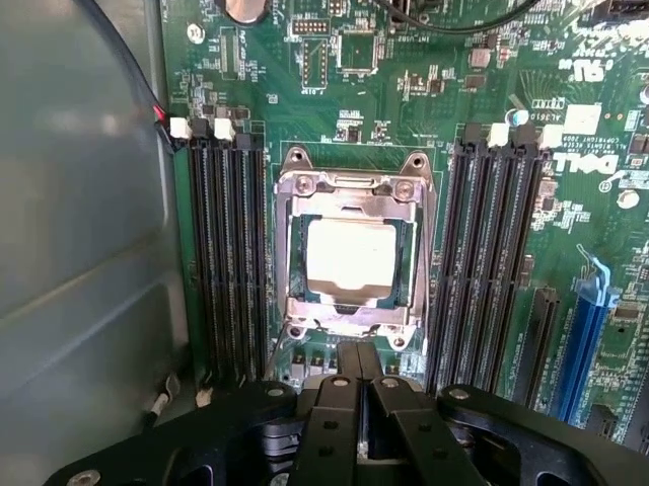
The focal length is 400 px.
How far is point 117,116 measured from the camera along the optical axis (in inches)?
6.26

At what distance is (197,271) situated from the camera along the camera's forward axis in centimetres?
21.6

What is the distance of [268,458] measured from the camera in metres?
0.099

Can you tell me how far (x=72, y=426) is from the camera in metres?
0.149

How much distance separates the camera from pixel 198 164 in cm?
19.3

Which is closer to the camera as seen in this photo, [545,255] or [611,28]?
[611,28]

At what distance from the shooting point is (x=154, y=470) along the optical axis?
0.073 meters

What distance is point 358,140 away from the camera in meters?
0.184

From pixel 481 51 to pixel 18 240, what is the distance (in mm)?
181

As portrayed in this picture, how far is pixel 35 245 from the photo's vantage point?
0.409ft

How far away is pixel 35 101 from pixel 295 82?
100mm

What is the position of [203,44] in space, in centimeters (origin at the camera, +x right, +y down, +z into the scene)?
(-5.5, -9.3, 18.0)

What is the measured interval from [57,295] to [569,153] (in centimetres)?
21.1

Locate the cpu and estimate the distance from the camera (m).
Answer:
[350, 258], 0.194 m

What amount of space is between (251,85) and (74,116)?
0.251ft

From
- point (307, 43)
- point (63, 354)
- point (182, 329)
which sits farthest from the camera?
point (182, 329)

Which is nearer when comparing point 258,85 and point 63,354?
point 63,354

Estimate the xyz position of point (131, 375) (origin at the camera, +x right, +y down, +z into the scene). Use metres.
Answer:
(-0.091, 0.060, 0.186)
